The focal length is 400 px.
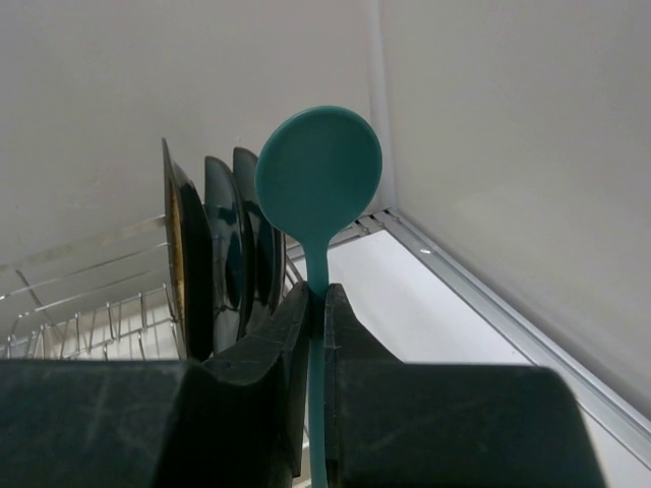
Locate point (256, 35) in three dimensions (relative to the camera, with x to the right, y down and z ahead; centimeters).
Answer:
(-10.2, -27.1, 52.1)

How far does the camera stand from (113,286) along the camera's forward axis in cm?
50.0

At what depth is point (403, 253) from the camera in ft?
1.935

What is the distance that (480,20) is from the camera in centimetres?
39.8

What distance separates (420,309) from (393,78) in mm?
344

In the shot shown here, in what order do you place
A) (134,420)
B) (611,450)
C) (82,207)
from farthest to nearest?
(82,207) > (611,450) > (134,420)

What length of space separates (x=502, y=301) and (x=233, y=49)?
0.472 meters

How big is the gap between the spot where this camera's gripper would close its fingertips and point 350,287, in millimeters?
395

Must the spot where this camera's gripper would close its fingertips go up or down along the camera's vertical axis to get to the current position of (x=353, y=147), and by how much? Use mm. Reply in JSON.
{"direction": "up", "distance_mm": 48}

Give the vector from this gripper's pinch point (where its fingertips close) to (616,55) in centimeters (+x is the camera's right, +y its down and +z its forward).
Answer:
(21.4, -15.6, 14.2)

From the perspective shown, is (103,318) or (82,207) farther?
(82,207)

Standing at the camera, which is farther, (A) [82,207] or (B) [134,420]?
(A) [82,207]

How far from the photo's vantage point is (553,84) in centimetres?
34.8

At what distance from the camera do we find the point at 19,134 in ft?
1.522

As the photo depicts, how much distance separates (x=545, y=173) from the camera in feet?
1.276

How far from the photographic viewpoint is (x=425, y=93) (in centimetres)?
53.0

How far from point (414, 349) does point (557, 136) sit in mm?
260

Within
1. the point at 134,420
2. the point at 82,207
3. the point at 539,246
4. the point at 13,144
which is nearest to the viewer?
the point at 134,420

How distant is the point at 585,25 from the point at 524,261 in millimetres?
249

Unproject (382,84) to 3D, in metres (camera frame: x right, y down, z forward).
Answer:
(0.076, -0.245, 0.623)

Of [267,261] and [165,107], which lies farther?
[165,107]

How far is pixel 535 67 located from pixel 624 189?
13.2 centimetres

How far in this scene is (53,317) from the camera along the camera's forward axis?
0.476 metres

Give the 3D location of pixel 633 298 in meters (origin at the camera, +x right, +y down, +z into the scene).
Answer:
(0.263, 0.051, 0.348)

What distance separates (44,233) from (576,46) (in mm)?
634

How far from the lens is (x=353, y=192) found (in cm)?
13.3

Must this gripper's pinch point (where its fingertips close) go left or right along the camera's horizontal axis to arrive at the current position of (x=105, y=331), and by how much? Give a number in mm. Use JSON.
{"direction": "left", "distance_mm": 268}
